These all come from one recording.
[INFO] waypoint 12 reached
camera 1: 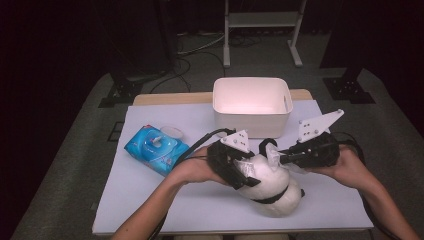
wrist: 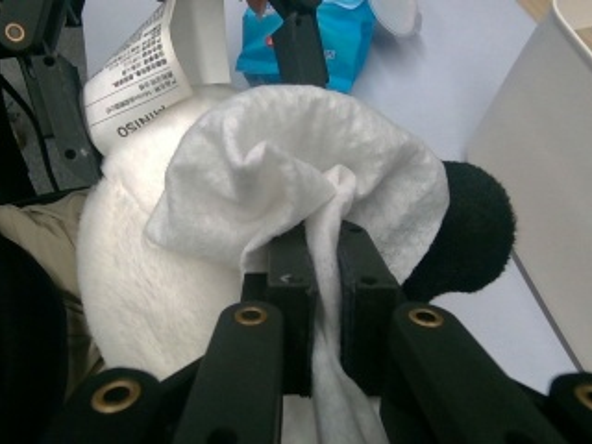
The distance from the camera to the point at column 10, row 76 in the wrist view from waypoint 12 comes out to 1309 millimeters.
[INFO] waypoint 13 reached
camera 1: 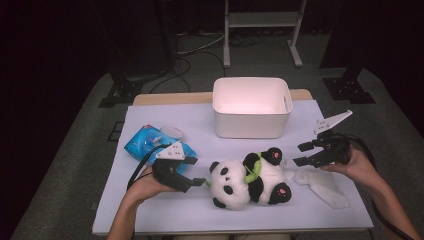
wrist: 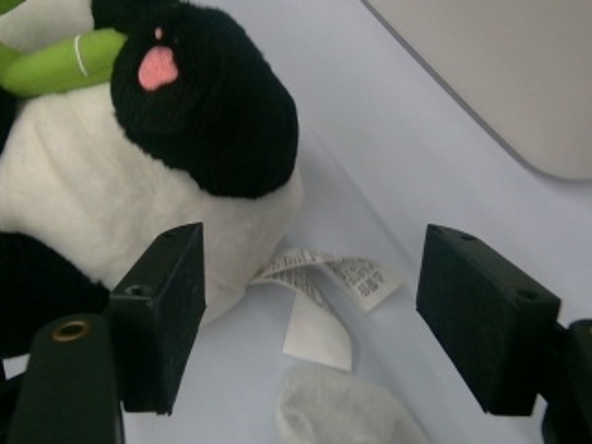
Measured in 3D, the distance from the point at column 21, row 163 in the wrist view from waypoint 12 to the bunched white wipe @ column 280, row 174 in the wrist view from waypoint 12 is 610 millimeters.
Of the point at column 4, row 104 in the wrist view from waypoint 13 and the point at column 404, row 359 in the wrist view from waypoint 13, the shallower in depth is the point at column 4, row 104 in the wrist view from waypoint 13.
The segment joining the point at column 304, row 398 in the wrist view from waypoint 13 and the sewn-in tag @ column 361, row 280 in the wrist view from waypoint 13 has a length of 65 millimeters.
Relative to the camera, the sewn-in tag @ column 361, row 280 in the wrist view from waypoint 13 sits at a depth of 211 millimeters.
